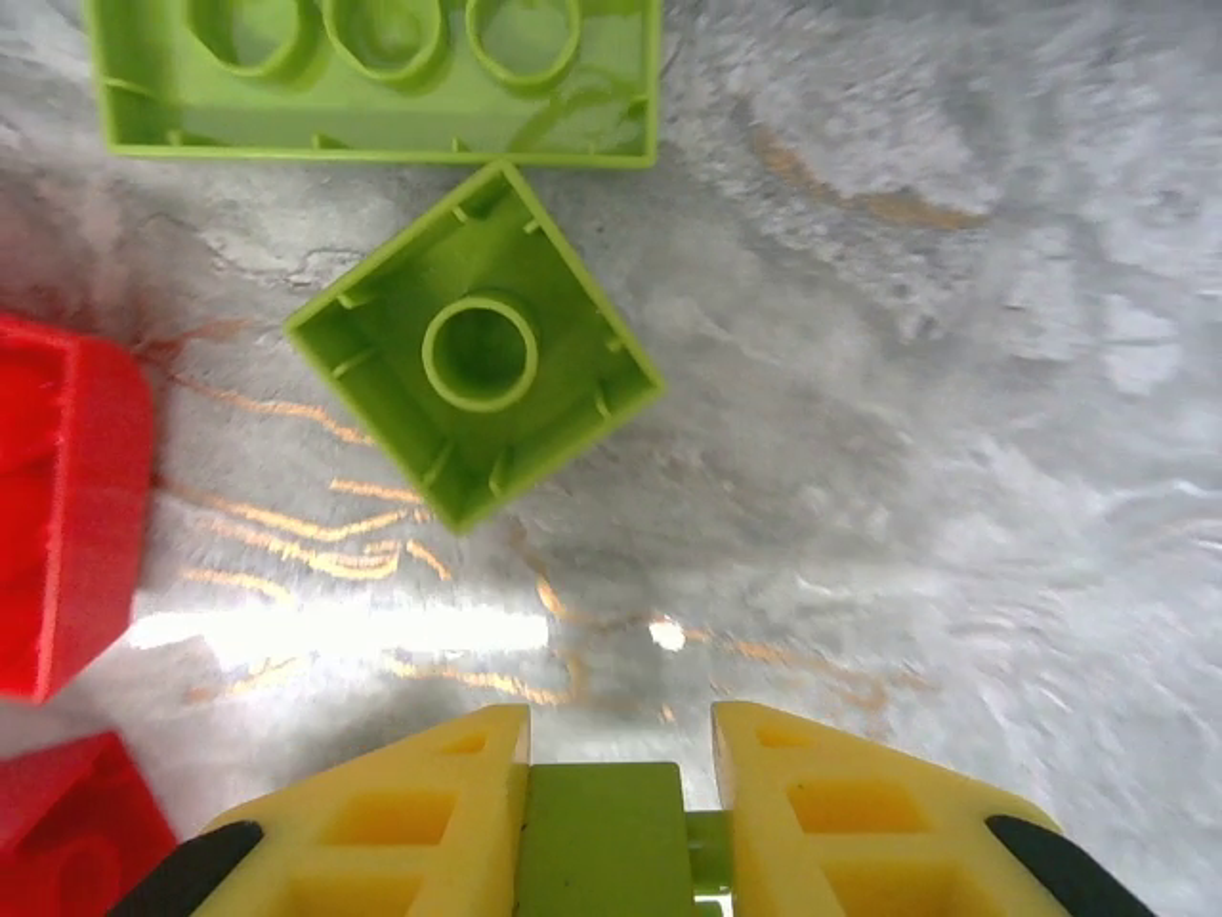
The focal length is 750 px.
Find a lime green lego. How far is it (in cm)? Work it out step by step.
Location: (371, 81)
Endpoints: (98, 84), (657, 84)
Span in the image = 657 - 98 = 559 px
Physical span ~ 6.3 cm
Distance = focal length * physical span / span in the image = 750 * 6.3 / 559 = 8.5 cm
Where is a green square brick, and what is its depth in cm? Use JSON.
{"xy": [604, 830], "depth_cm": 8.0}
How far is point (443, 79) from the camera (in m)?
0.089
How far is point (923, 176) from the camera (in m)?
0.104
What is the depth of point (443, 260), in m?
0.098
